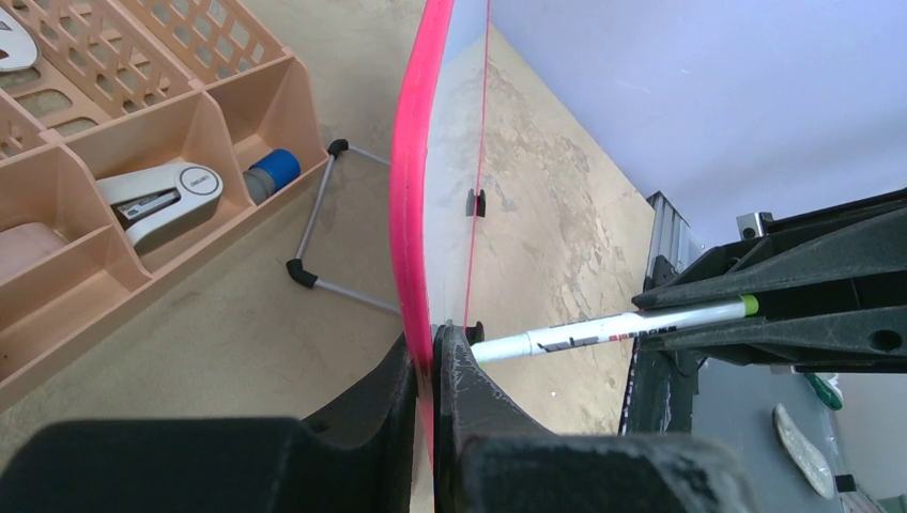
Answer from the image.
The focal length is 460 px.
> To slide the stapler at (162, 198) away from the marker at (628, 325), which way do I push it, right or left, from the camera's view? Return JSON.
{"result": "left"}
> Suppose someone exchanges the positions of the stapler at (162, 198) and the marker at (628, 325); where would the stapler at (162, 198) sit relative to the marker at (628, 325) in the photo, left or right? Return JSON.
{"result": "right"}
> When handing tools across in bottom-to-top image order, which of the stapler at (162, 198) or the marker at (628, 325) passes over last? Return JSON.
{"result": "the stapler"}
